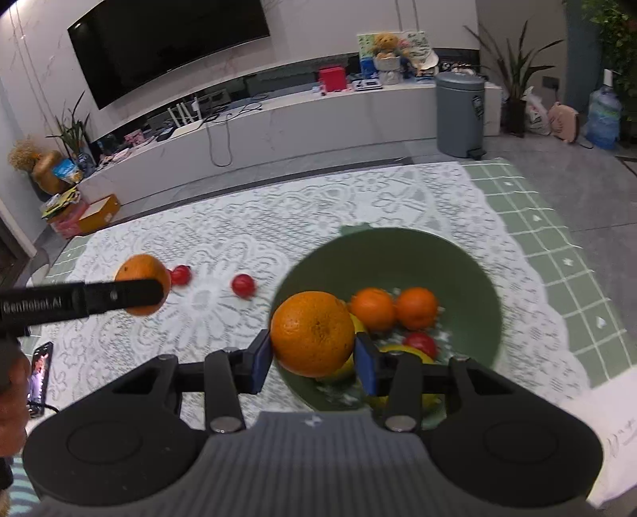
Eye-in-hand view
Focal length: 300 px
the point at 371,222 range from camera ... 44 centimeters
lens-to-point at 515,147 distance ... 129 centimeters
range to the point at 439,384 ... 9 centimeters
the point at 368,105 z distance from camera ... 136 centimeters
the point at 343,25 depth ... 124 centimeters
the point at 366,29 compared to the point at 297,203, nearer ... the point at 297,203
